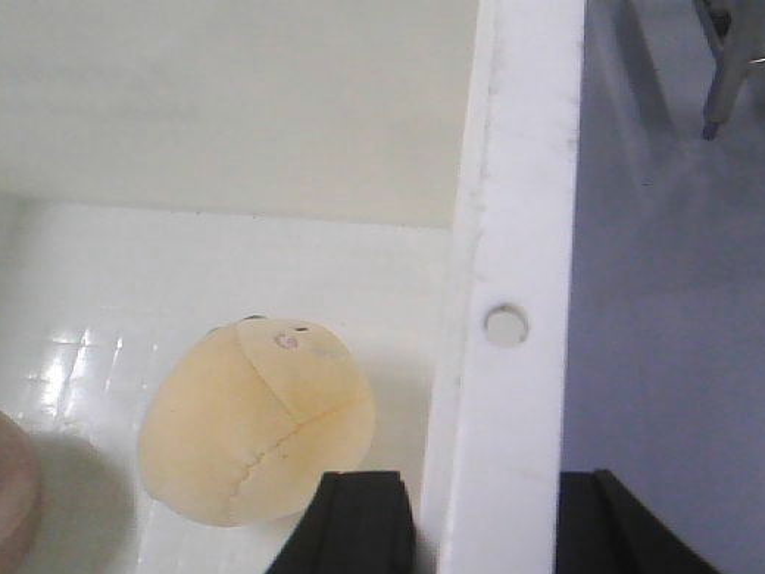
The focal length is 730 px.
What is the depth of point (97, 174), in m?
0.348
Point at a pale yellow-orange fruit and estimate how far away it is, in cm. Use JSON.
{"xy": [255, 424], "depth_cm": 26.6}
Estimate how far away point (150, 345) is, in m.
0.337
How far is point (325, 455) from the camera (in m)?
0.279
